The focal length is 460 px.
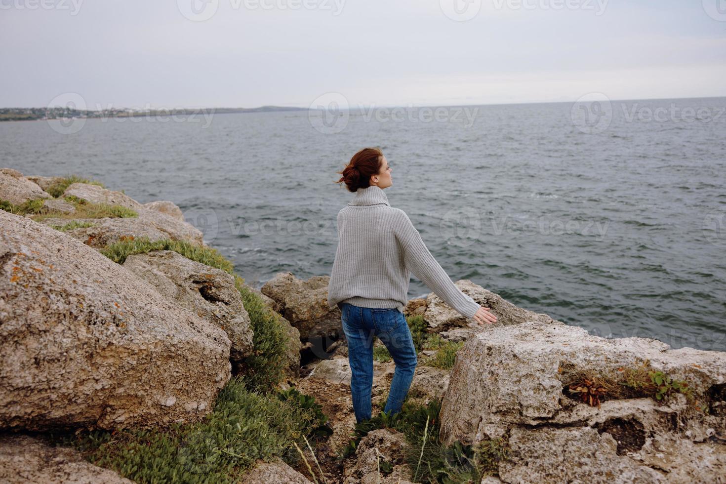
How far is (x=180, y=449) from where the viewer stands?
387 centimetres

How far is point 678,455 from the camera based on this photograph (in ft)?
10.9

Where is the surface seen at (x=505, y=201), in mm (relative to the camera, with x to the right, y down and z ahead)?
(9796, -2758, 31609)

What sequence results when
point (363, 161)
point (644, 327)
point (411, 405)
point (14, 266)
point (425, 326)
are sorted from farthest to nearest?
1. point (644, 327)
2. point (425, 326)
3. point (411, 405)
4. point (363, 161)
5. point (14, 266)

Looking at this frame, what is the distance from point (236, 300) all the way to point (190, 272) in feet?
2.39

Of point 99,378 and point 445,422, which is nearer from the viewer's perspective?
point 99,378

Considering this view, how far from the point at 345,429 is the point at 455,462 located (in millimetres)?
2264

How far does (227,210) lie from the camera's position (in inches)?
1212

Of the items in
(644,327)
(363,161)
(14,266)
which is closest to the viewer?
(14,266)

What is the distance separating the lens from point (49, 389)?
3.40m

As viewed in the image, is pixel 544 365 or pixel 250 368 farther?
pixel 250 368

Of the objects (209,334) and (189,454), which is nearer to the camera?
(189,454)

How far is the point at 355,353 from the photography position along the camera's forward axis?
4.91 m

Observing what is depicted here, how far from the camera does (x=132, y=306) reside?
4.09m

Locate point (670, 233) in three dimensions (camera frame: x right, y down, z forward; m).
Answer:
(14.94, -0.40, 22.39)

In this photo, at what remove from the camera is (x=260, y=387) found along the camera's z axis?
6.13 metres

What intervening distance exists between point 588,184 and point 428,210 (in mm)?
14231

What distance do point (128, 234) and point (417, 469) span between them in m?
5.93

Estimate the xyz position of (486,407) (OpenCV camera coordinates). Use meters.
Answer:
(1.03, 1.38, 3.85)

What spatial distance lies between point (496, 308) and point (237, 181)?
37.8m

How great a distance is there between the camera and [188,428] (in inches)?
166

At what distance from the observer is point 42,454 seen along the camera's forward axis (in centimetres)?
335

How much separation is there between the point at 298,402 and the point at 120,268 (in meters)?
2.64
